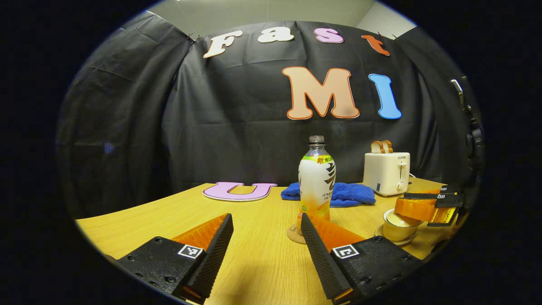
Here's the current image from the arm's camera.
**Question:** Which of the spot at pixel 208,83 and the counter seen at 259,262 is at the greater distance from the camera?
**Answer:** the spot at pixel 208,83

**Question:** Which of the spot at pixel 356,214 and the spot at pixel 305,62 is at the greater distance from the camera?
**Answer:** the spot at pixel 305,62

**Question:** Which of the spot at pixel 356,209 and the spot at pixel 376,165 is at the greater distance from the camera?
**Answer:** the spot at pixel 376,165

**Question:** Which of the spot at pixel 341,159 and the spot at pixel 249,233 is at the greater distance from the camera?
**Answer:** the spot at pixel 341,159

